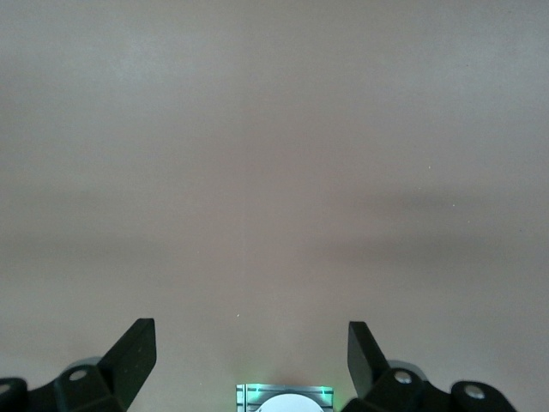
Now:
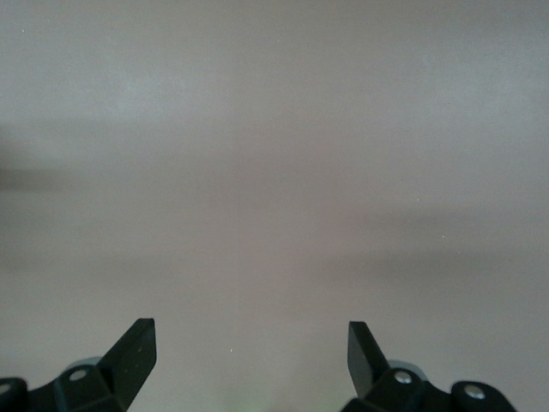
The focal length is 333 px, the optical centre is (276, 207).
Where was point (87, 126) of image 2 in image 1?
[90, 87]
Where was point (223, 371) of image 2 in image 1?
[230, 335]
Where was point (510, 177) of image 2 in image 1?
[526, 144]
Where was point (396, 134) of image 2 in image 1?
[410, 98]
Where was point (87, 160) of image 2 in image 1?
[91, 122]
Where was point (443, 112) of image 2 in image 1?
[460, 75]
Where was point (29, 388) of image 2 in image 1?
on the gripper
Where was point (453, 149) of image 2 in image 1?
[468, 115]
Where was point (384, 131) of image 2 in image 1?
[398, 95]
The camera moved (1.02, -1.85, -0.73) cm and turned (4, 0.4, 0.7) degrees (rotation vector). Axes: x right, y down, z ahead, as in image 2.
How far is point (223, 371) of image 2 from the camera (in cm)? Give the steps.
Same point in image 1: (230, 335)
Lens distortion: small
Without the rotation = (230, 335) rotated by (-4, -0.4, -0.7) degrees = (228, 363)
Parallax in y = 363 - 371 = -8 px, too small to triangulate
Depth ≈ 61.7 cm
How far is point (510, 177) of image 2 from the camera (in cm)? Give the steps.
Same point in image 1: (526, 144)
Lens distortion: small
Without the rotation = (526, 144) rotated by (-4, -0.4, -0.7) degrees = (519, 165)
Parallax in y = 165 - 177 = -12 px
Pixels from centre = 165 - 207 = -42 px
Depth = (focal length * move down - pixels from centre * move ahead) / parallax = (333 * (-1.85) - (-42) * (-0.73)) / (-12) = (-616.05 - 30.66) / (-12) = -646.71 / (-12) = 53.9 cm
